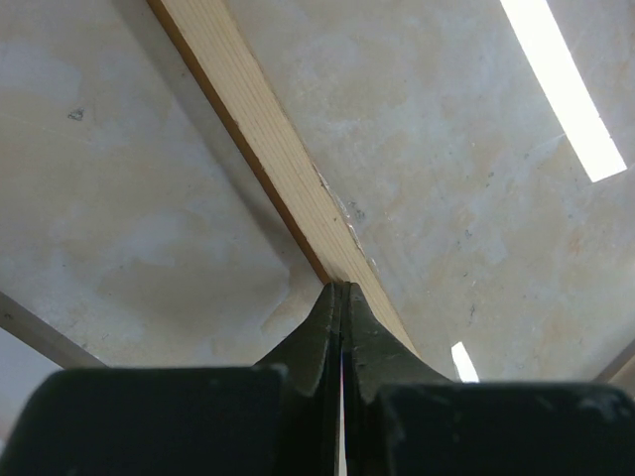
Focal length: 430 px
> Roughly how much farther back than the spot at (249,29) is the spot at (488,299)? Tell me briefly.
The spot at (488,299) is farther by 0.064 m.
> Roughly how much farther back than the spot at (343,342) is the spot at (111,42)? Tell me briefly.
The spot at (111,42) is farther by 0.031 m.
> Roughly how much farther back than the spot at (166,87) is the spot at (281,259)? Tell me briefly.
The spot at (281,259) is farther by 0.026 m.
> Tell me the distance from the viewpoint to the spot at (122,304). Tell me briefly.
0.143 m, roughly.
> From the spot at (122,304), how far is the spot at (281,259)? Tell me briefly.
approx 0.055 m
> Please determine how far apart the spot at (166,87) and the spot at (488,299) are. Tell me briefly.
Straight line: 0.166 m.
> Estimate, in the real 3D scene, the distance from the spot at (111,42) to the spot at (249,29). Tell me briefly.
Approximately 0.041 m.
